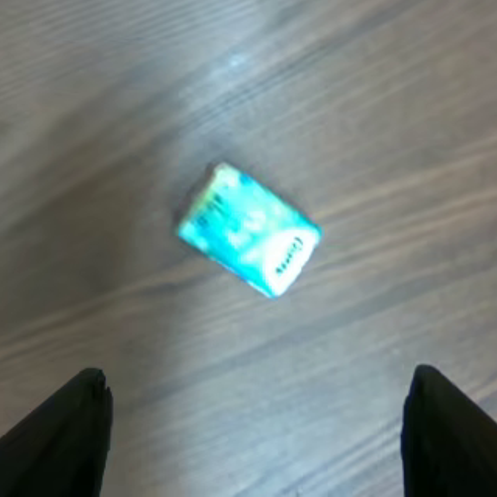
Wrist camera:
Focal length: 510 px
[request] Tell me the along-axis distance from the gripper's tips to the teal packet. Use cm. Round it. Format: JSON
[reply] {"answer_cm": 19}
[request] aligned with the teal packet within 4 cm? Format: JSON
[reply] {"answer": false}
